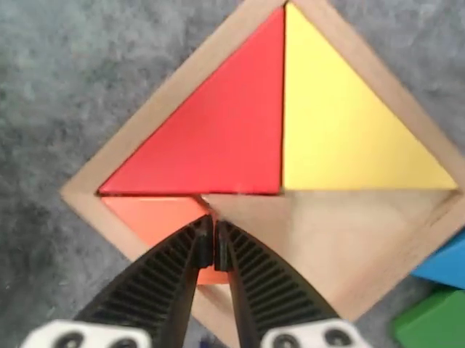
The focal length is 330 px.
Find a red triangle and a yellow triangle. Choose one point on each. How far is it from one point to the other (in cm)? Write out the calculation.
Red triangle: at (219, 144), depth: about 12.4 cm
Yellow triangle: at (346, 143), depth: about 12.6 cm
Gap in the image plane: about 4.8 cm
Depth gap = 12.6 - 12.4 = 0.2 cm
Distance = sqrt(gap in the image plane^2 + depth gap^2) = sqrt(4.8^2 + 0.2^2) = 4.8 cm
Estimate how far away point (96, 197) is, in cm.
12.7
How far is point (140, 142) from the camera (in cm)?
12.4
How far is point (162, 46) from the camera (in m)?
0.124
